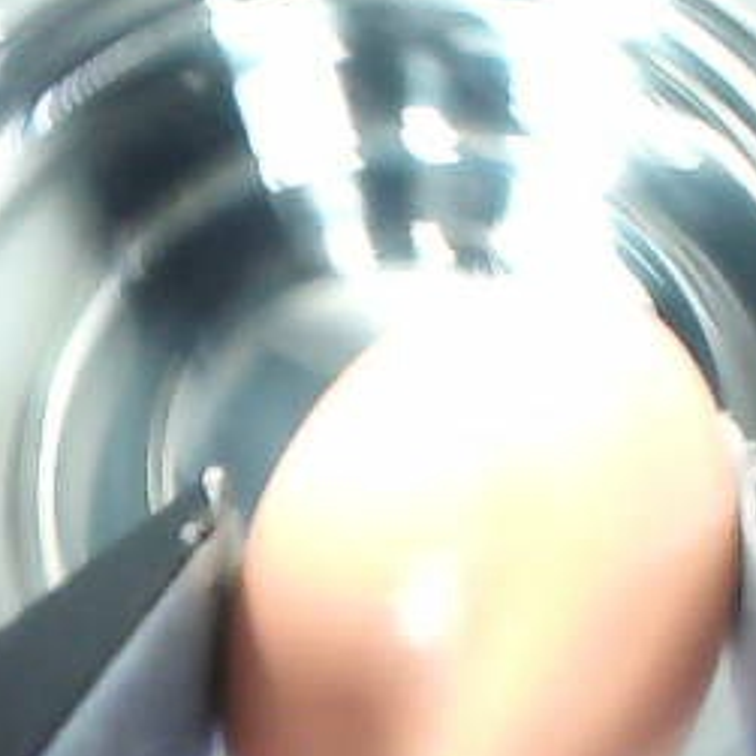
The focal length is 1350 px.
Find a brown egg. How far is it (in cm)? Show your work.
Pixel: (489, 588)
Edge pixels: (242, 570), (722, 638)
Size in the image = sqrt((722 - 242)^2 + (638 - 570)^2) = 485 px
Real size ≈ 4.1 cm
Depth = focal length * real size / size in the image = 1350 * 4.1 / 485 = 11.4 cm
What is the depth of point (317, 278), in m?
0.394
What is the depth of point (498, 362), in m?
0.121
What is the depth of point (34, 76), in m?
0.320
